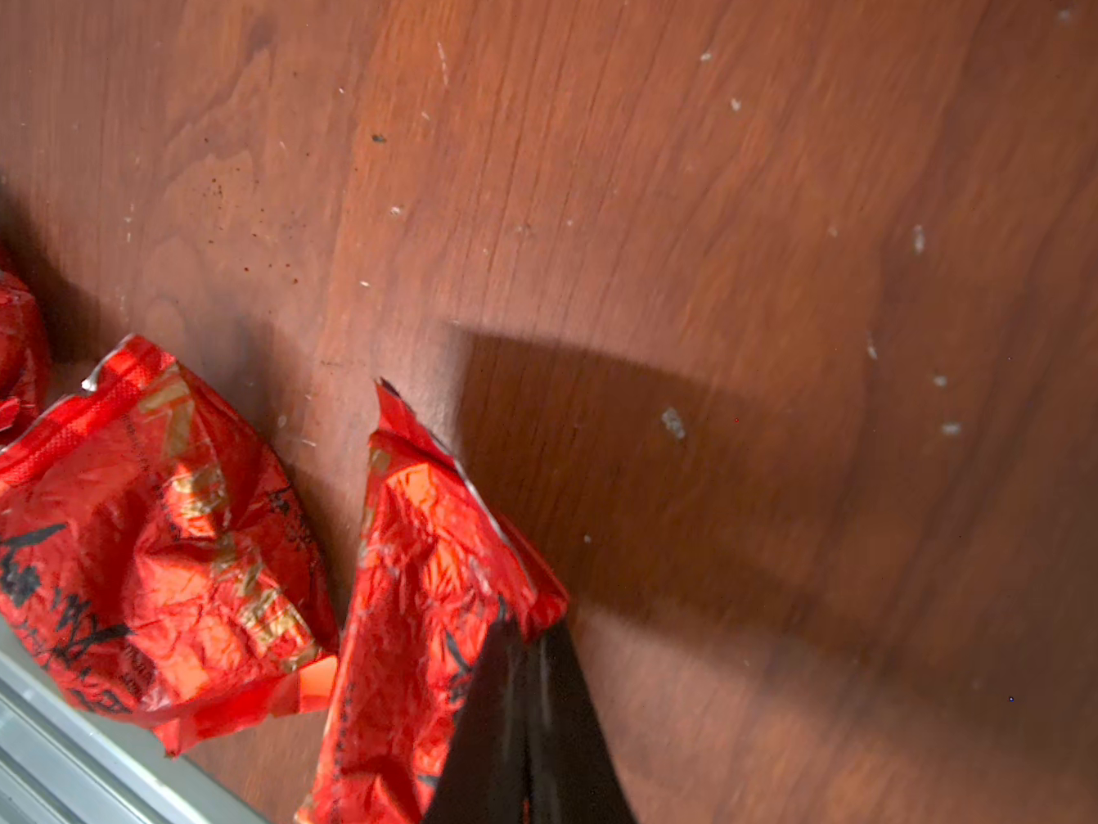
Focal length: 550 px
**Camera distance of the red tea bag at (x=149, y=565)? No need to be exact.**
about 12 centimeters

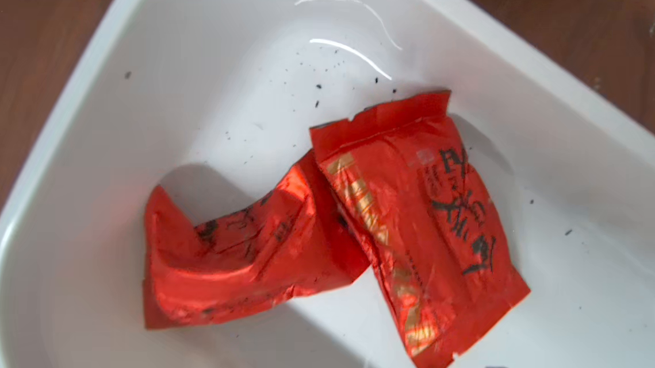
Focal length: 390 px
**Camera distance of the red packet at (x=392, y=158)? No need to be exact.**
about 13 centimeters

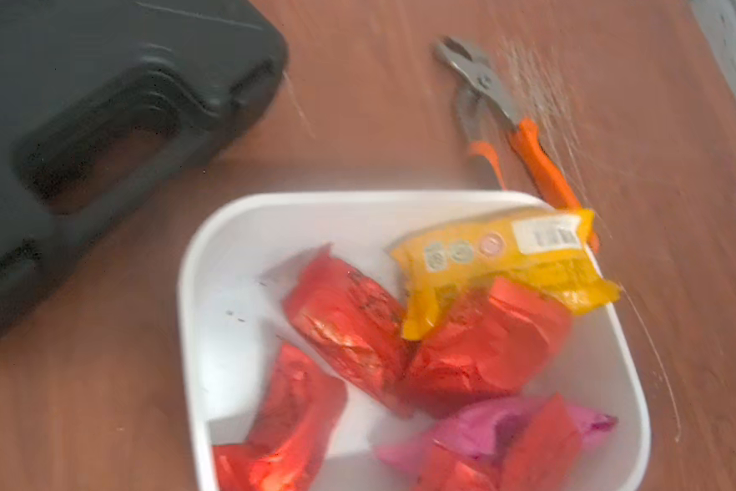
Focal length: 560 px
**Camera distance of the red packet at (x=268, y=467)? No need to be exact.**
about 26 centimeters

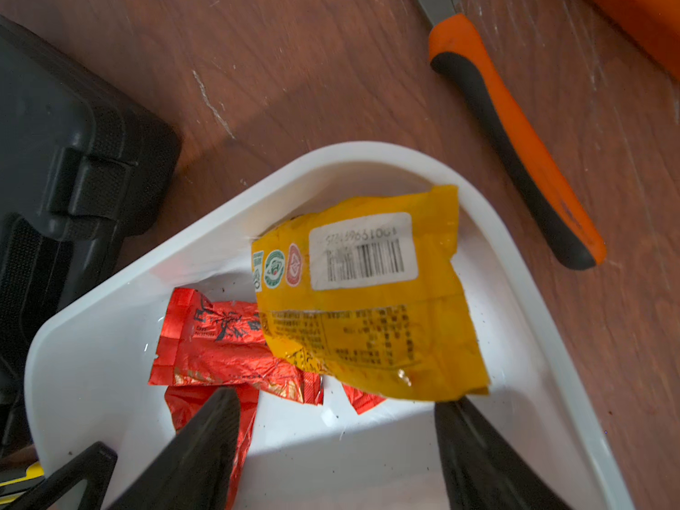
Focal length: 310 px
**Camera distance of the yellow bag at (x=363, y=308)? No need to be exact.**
about 9 centimeters

